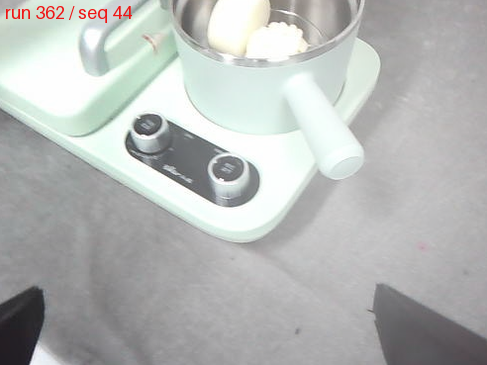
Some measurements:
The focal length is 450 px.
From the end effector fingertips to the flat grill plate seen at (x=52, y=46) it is 38.5 centimetres.
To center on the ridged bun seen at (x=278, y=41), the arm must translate right.
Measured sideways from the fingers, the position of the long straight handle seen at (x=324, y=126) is 8.2 centimetres right.
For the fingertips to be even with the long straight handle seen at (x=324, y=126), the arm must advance 20.7 centimetres.
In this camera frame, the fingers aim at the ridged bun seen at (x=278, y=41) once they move up.
